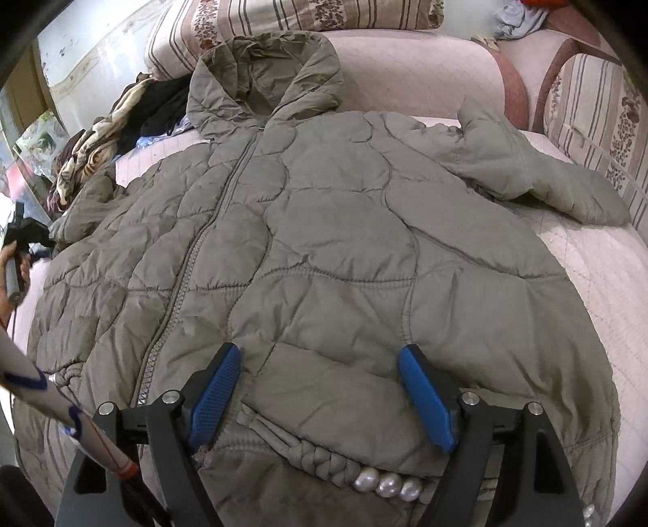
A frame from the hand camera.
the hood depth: 36.0cm
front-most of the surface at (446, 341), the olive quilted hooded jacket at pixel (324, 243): the surface at (446, 341)
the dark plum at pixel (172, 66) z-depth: not visible
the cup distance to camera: cup not found
